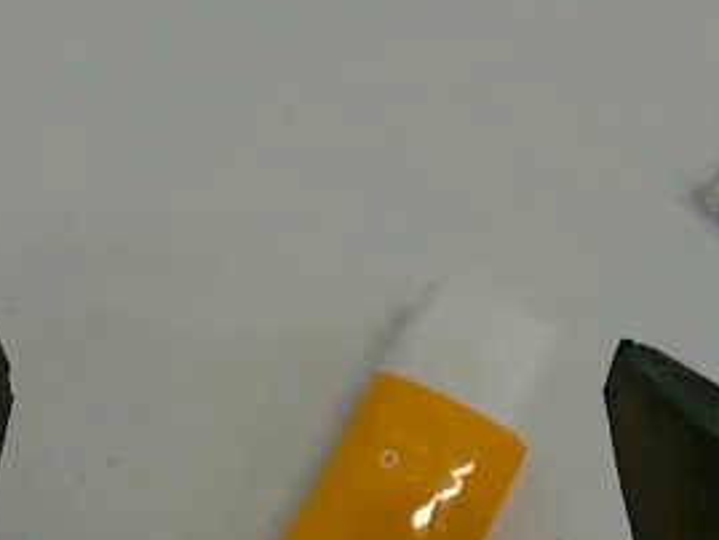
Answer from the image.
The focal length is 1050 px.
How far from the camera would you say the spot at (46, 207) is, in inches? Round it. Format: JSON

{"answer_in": 10}

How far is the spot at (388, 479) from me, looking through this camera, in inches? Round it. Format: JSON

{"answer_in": 8}

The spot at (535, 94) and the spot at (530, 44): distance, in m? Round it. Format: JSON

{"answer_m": 0.02}

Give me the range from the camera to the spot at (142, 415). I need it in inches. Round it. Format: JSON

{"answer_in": 9}

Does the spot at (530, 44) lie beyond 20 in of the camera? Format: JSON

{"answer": false}

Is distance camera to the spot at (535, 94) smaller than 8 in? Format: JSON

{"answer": false}

